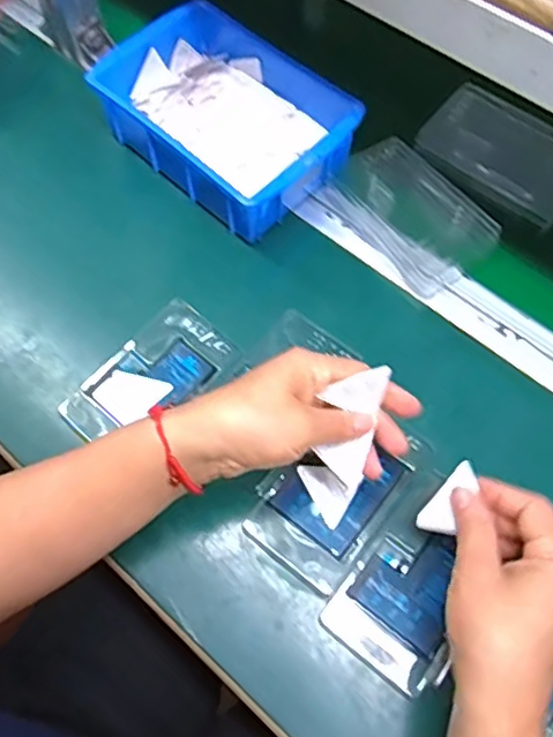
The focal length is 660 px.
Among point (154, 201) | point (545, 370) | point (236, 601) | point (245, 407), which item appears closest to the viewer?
point (245, 407)

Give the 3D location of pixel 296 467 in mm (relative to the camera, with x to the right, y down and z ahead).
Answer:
(13, 69, 461)

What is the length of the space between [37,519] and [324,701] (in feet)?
0.684

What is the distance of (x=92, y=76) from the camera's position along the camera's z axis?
532 millimetres

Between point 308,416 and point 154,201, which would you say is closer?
point 308,416

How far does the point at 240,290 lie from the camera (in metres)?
0.532

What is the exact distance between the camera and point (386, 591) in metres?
0.430

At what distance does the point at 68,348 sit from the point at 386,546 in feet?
0.913

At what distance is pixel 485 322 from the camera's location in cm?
52.6

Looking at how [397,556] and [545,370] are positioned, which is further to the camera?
[545,370]

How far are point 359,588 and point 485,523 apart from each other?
0.098 m

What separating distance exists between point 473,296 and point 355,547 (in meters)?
0.221

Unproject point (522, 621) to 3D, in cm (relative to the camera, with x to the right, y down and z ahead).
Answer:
(12.0, 12.4, 33.5)

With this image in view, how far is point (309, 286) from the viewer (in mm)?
541

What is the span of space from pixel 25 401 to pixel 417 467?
29.0 centimetres

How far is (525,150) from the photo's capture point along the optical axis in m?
0.555

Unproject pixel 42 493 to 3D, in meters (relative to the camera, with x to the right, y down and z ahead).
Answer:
(-0.138, 0.073, 0.383)

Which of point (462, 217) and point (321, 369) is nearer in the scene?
point (321, 369)

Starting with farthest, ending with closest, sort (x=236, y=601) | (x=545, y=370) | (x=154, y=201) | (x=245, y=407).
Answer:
(x=154, y=201) → (x=545, y=370) → (x=236, y=601) → (x=245, y=407)

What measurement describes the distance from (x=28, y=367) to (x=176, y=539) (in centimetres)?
17.7

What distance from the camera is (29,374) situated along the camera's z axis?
49.8 centimetres

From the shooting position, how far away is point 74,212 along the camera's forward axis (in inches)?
22.16

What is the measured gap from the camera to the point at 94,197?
0.570m
